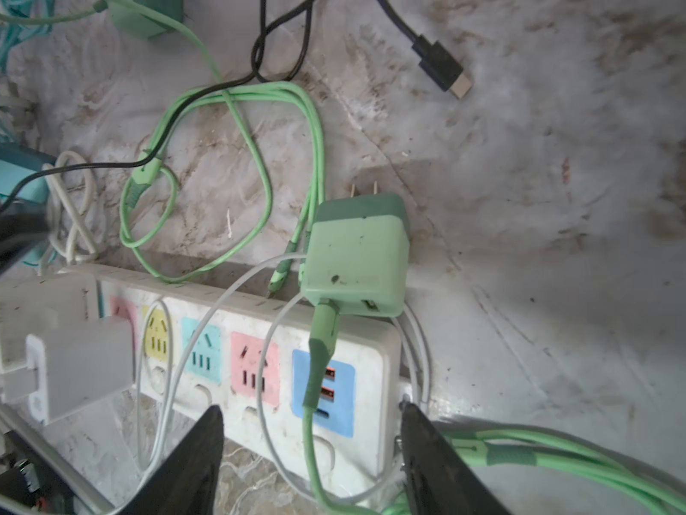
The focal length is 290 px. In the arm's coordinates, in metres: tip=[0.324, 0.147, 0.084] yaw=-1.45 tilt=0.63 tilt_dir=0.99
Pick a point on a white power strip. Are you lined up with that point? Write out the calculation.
White power strip: at (357, 421)
Spot straight below the gripper: (356, 371)
Gap right in the image ≈ 0.000 m
Gap up in the image ≈ -0.022 m
Image right, in the arm's axes = (cos(yaw), sin(yaw)) = (cos(-1.45), sin(-1.45)) = (0.121, -0.993)
Image up, in the arm's axes = (-sin(yaw), cos(yaw)) = (0.993, 0.121)
Move = gap right * image right + gap up * image up = 0.000 * (0.121, -0.993) + (-0.022) * (0.993, 0.121) = (-0.022, -0.003) m
New position = tip + move = (0.324, 0.147) + (-0.022, -0.003) = (0.302, 0.144) m
Distance to move = sqrt((-0.022)^2 + (-0.003)^2) = 0.022 m
Lined up (within 0.02 m)? 0.022 >= 0.02, so no
